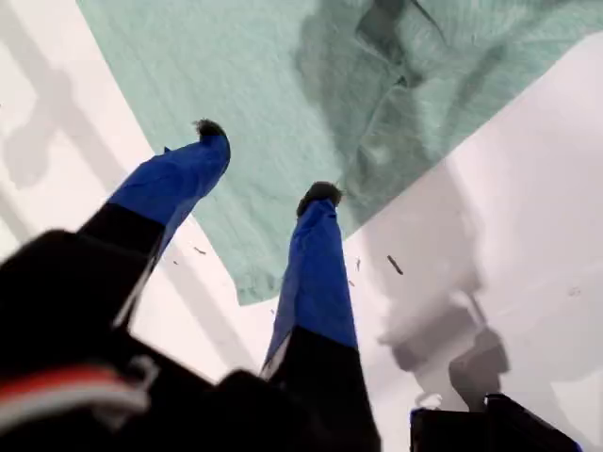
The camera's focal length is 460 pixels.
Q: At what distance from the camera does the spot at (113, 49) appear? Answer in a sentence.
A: It's 30.3 cm away.
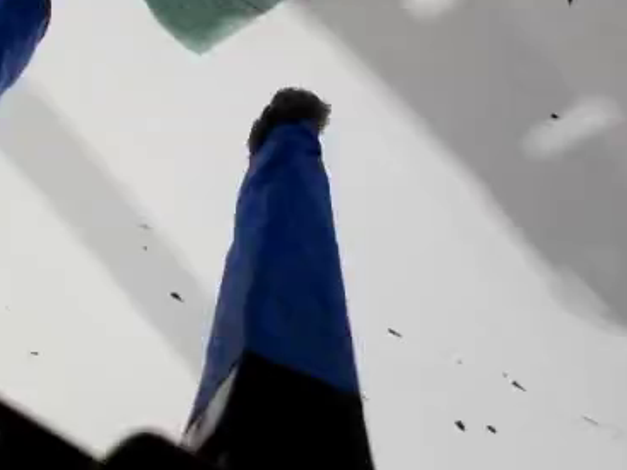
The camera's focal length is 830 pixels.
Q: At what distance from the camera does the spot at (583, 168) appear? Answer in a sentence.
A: It's 17.5 cm away.
